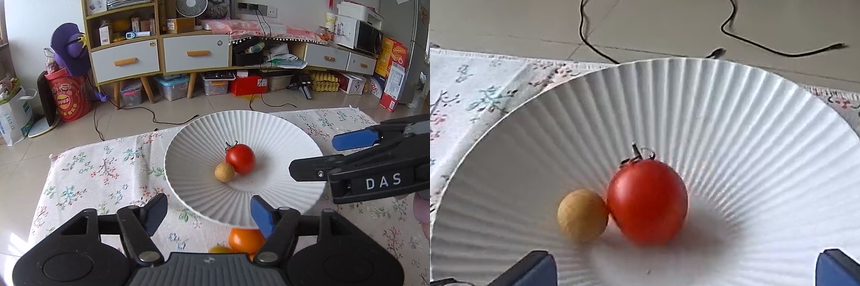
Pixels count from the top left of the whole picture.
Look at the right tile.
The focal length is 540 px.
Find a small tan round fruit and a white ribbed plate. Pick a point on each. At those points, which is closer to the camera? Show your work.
Small tan round fruit: at (582, 214), depth ≈ 25.0 cm
White ribbed plate: at (762, 105), depth ≈ 29.0 cm
Depths: 25.0 < 29.0
Closer to the camera: small tan round fruit
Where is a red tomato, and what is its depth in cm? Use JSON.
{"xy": [647, 203], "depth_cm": 24.9}
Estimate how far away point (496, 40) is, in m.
1.096
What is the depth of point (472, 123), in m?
0.352
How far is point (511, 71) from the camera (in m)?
0.393
